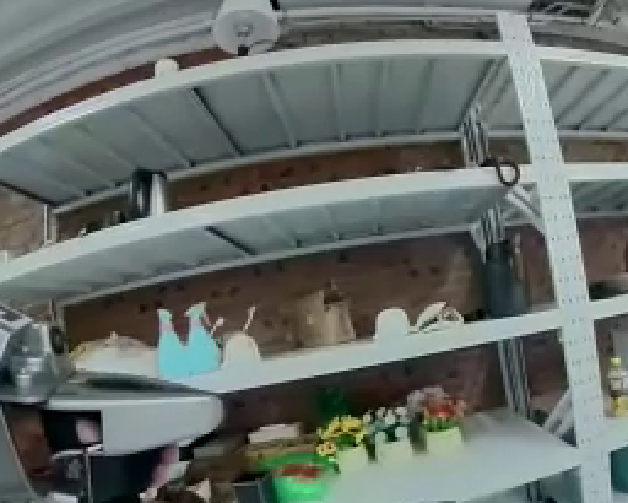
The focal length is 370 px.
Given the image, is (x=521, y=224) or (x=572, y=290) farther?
(x=521, y=224)

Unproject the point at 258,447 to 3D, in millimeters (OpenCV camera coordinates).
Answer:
(-238, 691, 1290)

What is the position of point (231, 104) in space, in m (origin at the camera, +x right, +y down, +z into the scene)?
(-0.284, -0.481, 1.293)

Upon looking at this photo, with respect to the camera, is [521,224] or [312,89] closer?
[312,89]

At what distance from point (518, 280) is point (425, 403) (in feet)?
1.680

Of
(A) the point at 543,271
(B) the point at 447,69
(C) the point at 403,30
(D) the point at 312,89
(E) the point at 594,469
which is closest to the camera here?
(E) the point at 594,469

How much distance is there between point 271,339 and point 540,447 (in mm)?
1142

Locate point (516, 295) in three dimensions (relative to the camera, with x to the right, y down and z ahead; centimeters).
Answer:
(53.0, 10.6, 88.4)

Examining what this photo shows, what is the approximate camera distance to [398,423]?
1068mm

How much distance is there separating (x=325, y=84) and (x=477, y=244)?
2.799 ft

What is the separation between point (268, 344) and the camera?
1.600 m

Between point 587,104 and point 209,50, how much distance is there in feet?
5.756

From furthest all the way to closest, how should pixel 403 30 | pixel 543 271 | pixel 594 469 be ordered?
pixel 403 30 > pixel 543 271 > pixel 594 469

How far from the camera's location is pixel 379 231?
1.495 metres

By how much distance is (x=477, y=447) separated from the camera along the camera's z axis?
0.993 metres

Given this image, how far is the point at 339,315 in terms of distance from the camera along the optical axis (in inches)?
47.13

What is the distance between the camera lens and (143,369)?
1.293 metres

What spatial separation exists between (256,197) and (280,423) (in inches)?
39.39

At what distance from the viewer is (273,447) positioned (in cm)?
126.6

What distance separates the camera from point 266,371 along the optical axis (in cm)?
91.5

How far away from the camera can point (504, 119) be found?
57.63 inches

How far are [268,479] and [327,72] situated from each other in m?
1.193

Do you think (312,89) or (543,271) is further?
(543,271)
